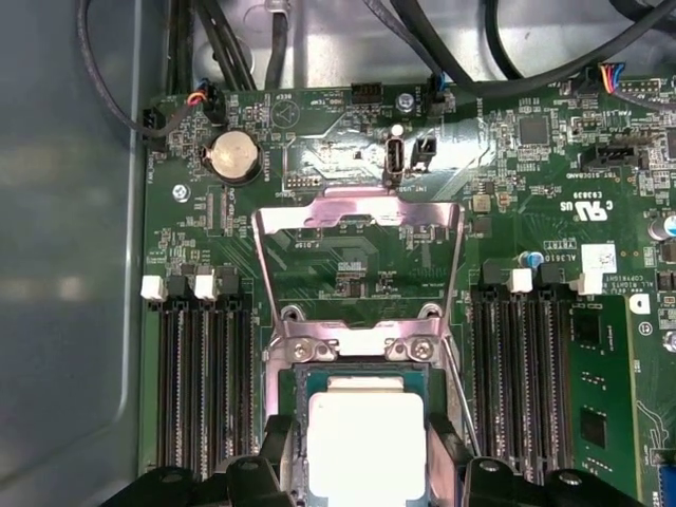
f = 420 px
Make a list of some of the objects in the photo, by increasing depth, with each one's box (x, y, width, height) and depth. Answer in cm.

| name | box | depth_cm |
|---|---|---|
| black cable | [362, 0, 81, 76] | 12.8 |
| black cable | [391, 0, 285, 98] | 15.6 |
| black memory slot | [522, 297, 23, 187] | 15.6 |
| green motherboard | [139, 81, 537, 424] | 15.6 |
| black memory slot | [548, 300, 24, 169] | 15.7 |
| black memory slot | [497, 297, 25, 173] | 16.0 |
| black memory slot | [472, 290, 23, 165] | 16.1 |
| metal CPU socket bracket | [252, 187, 224, 257] | 16.1 |
| black memory slot | [185, 309, 19, 164] | 16.5 |
| black memory slot | [205, 309, 24, 165] | 16.7 |
| black memory slot | [227, 298, 26, 157] | 16.7 |
| black memory slot | [157, 309, 23, 157] | 16.8 |
| black cable | [484, 0, 40, 80] | 17.9 |
| black cable | [200, 0, 57, 90] | 19.0 |
| black cable | [195, 0, 47, 91] | 19.0 |
| black cable | [265, 13, 23, 77] | 19.6 |
| black cable | [165, 0, 15, 95] | 19.8 |
| black cable | [176, 0, 17, 94] | 19.8 |

